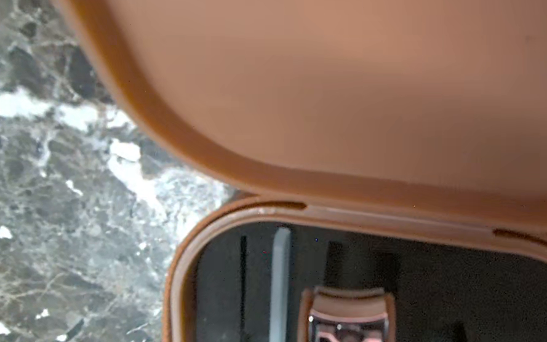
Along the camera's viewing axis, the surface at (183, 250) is 0.111 meters out.
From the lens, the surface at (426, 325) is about 0.098 meters away.
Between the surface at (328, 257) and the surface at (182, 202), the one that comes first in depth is the surface at (328, 257).
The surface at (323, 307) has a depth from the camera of 0.079 meters.
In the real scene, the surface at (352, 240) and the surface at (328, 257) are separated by 0.007 meters, point to point.
